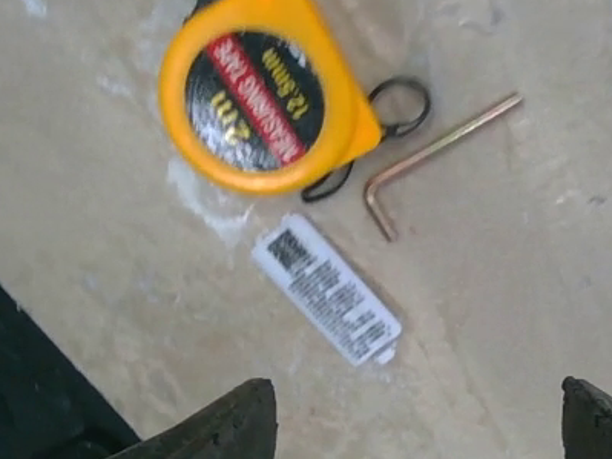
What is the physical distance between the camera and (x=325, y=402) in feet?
0.831

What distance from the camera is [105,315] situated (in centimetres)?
25.1

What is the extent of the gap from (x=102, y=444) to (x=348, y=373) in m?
0.102

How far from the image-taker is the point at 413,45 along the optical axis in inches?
8.17

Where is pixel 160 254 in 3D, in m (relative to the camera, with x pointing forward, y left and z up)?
(0.240, 0.048, -0.009)

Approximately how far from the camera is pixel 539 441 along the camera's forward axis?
0.816 ft

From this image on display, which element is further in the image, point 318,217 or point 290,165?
point 318,217

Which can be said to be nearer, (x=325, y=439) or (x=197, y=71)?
(x=197, y=71)

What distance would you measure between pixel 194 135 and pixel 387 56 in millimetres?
63

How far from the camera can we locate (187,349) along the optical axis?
0.826ft

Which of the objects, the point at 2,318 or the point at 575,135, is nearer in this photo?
the point at 575,135

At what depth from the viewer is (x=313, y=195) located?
0.224 m

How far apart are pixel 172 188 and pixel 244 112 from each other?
4.6 cm

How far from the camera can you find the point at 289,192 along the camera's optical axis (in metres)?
0.207

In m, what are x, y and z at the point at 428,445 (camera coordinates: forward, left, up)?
(0.255, -0.048, -0.086)

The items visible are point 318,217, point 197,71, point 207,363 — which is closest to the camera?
point 197,71

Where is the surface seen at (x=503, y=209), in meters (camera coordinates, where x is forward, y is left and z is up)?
(0.220, -0.067, 0.007)

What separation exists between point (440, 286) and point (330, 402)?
0.208ft

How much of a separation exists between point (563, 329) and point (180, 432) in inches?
6.65

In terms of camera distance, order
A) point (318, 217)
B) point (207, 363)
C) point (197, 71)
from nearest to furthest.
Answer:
point (197, 71)
point (318, 217)
point (207, 363)

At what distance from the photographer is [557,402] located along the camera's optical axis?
0.795 ft

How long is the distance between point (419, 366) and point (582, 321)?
0.063 meters

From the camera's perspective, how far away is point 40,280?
0.816 feet
